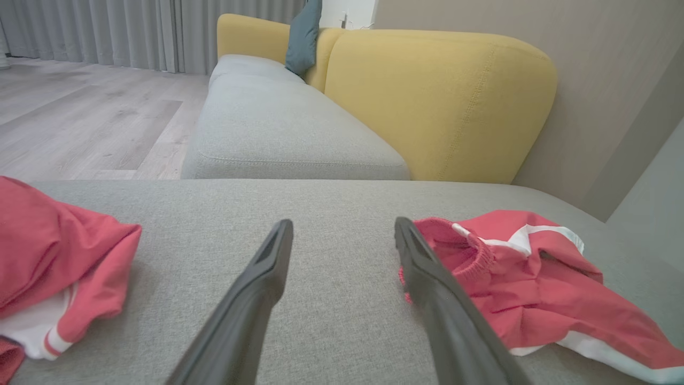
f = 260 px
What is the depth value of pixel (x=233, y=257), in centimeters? 24.3 centimeters.
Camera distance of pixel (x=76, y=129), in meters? 1.246 meters.
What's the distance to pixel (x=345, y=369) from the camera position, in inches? 7.1 inches.
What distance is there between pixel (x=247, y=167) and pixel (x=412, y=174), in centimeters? 46.3 centimeters.
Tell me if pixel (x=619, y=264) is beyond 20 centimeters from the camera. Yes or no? Yes.
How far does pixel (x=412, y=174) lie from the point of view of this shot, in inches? 30.2 inches.
